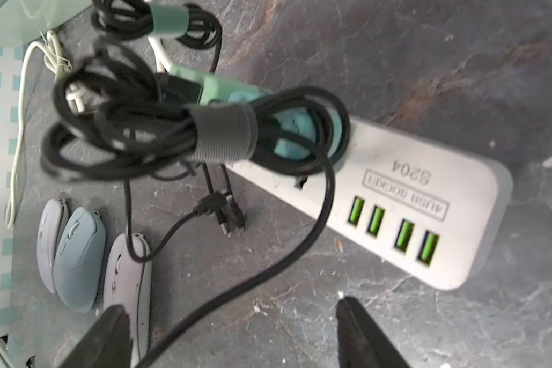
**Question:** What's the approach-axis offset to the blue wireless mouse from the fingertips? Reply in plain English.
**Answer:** Measured along the approach axis, the fingertips are short of the blue wireless mouse by 22.7 centimeters.

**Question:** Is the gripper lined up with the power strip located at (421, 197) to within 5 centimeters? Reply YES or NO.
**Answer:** NO

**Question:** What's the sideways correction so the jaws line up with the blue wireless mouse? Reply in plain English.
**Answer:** Measured left/right from the fingertips, the blue wireless mouse sits 15.7 centimeters left.

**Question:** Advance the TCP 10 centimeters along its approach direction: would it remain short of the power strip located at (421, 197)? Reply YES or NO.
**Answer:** NO

